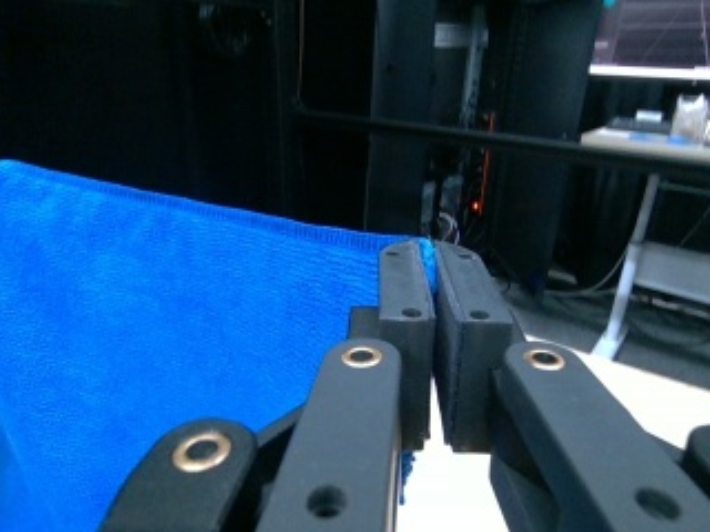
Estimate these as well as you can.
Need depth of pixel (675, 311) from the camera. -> 179 cm
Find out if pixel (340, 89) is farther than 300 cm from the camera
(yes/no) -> No
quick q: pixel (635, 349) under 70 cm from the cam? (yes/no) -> No
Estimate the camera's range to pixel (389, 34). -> 145 cm
